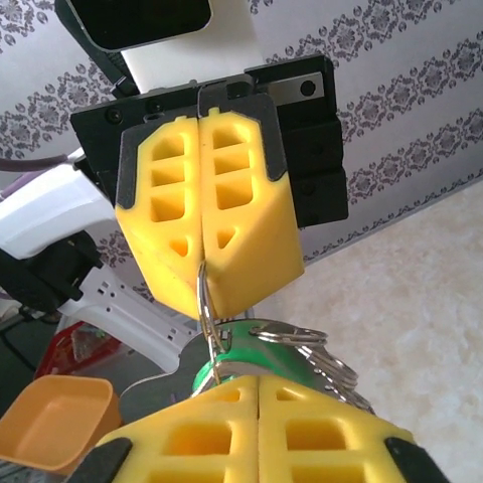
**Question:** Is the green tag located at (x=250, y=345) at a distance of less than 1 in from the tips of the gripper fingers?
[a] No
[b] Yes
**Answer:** b

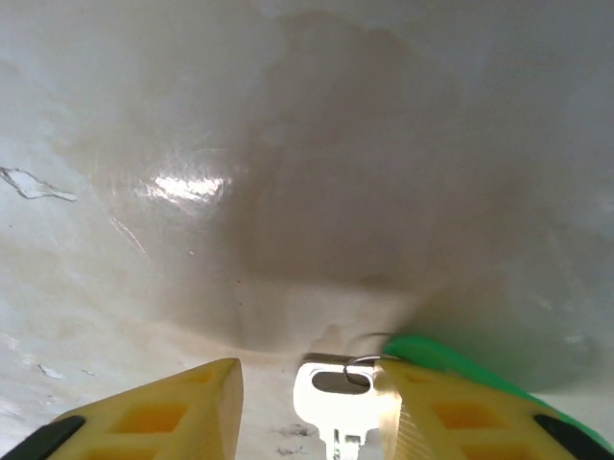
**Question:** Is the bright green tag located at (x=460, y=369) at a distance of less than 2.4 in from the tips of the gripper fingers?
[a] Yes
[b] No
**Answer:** a

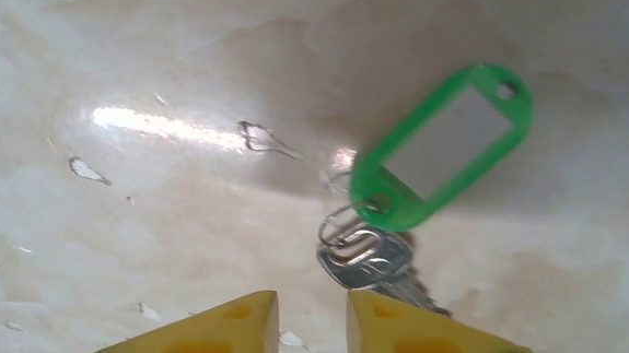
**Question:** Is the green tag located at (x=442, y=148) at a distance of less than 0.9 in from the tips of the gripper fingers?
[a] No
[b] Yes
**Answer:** a

